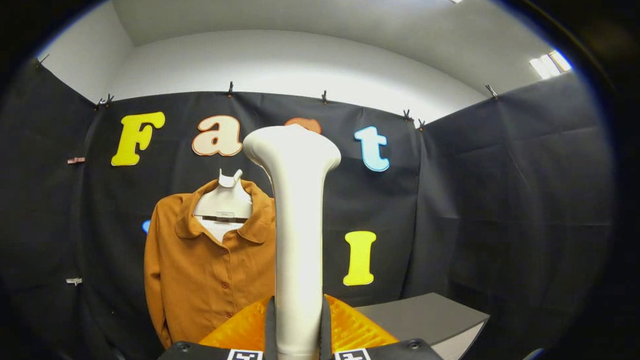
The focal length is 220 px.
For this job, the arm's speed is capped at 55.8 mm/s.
The garment steamer at (296, 234) is how far from the point at (360, 128) (centimetres)?
112.5 cm
Compute the depth of the point at (366, 127) in camera coordinates. [centimetres]
117.4 cm
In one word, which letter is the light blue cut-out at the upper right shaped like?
T
Depth-wise, the point at (194, 258) or the garment steamer at (296, 234): which comes first?
the garment steamer at (296, 234)
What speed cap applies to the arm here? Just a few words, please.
55.8 mm/s
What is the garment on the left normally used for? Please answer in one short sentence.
It is worn to cover the upper body.
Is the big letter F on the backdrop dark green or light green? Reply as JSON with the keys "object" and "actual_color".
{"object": "letter F", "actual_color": "yellow, not green"}
